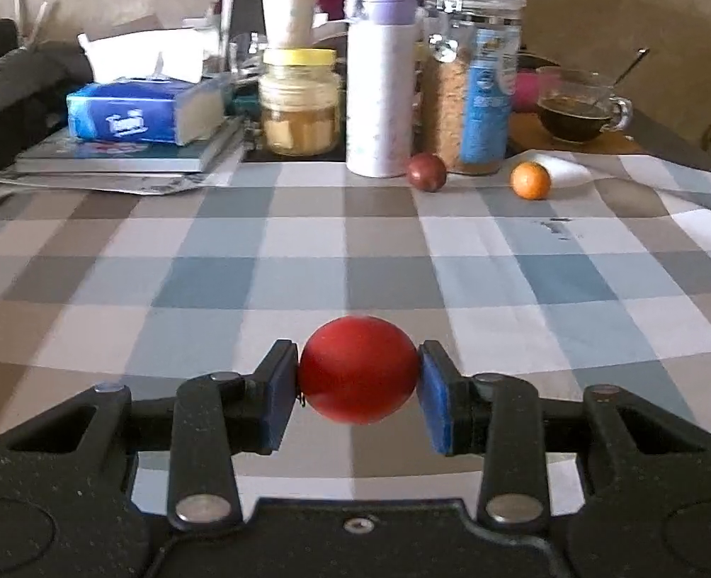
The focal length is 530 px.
Check which of the surface at (x=422, y=228) and the surface at (x=295, y=154) is farther from the camera.
Answer: surface at (x=295, y=154)
Seen from the camera, which is farther off, the surface at (x=471, y=326) or the surface at (x=464, y=13)?
Answer: surface at (x=464, y=13)
What distance separates the surface at (x=518, y=195) from the camera? [cm]
Answer: 49
Is the gap between the camera and the surface at (x=88, y=205) smaller than 70 centimeters? Write 1 for yes and 0 for no.
Answer: 1
